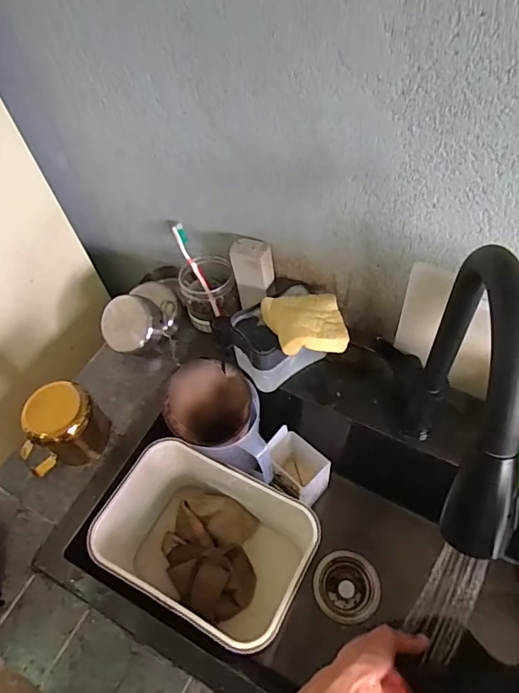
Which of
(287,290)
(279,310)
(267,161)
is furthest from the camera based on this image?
(287,290)

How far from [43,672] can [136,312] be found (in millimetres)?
489

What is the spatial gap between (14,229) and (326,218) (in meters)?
0.530

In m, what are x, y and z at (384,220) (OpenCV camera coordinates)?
(0.148, -0.149, 0.566)

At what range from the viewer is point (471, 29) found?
0.380m

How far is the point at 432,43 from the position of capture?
0.400 metres

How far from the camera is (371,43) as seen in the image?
422 mm

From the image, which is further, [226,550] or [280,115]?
[226,550]

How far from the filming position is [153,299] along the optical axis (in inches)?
31.65

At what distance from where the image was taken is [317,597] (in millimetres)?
782

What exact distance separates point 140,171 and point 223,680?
0.688 meters

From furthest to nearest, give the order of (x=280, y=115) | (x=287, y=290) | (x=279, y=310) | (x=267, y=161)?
(x=287, y=290), (x=279, y=310), (x=267, y=161), (x=280, y=115)

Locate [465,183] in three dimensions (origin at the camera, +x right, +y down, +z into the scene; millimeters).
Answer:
(207, -164, 481)

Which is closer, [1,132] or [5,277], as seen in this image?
[1,132]

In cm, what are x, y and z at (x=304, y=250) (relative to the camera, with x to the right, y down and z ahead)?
(6.4, -13.4, 67.2)

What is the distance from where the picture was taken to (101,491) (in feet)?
2.237

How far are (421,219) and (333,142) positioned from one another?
13.0 centimetres

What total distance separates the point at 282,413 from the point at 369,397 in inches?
5.71

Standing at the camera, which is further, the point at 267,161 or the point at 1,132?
the point at 1,132

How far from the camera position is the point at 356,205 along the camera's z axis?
567 millimetres

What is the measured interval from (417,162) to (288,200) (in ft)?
0.572

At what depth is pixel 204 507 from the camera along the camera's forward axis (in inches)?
31.59

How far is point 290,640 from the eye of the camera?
90.2cm
